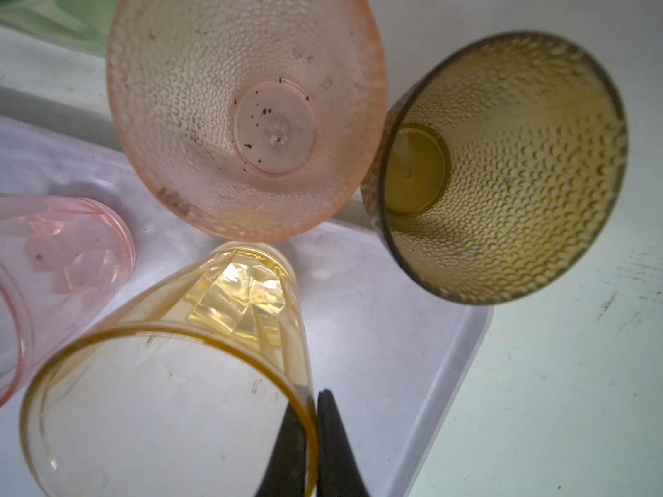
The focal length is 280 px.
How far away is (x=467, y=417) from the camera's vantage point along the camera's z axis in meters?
0.210

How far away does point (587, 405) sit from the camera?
218mm

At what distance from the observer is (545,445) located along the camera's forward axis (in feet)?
0.737

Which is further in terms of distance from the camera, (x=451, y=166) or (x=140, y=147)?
(x=451, y=166)

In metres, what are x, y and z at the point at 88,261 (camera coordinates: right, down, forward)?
(-0.105, 0.005, 0.113)

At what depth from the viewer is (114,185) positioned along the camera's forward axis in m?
0.142

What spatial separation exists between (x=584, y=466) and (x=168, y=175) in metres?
0.340

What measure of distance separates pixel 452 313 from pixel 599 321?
0.337ft

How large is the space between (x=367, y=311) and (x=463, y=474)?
6.14 inches

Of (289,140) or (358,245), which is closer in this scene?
(289,140)

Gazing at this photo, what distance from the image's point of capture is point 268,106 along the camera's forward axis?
13.9 cm

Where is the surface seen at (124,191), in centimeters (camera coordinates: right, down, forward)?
(-11.3, -2.9, 14.3)

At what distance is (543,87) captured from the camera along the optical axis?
90 millimetres

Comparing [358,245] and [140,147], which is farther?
[358,245]

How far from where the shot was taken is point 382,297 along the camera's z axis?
176 mm

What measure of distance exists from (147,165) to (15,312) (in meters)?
0.060

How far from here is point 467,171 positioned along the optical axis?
143 millimetres
